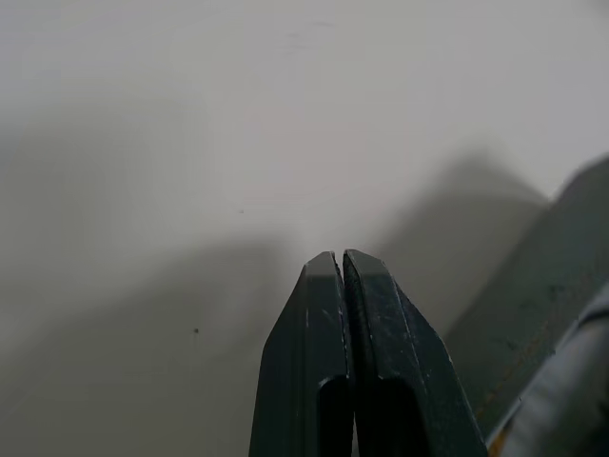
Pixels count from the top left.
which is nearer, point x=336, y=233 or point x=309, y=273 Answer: point x=309, y=273
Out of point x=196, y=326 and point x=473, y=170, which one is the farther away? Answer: point x=473, y=170
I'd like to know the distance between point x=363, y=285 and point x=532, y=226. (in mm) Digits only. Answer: 100
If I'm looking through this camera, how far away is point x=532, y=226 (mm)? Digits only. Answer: 140
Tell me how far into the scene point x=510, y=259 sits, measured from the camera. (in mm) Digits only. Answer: 133
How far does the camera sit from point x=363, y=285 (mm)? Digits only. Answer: 75
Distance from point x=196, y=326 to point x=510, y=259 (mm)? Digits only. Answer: 109
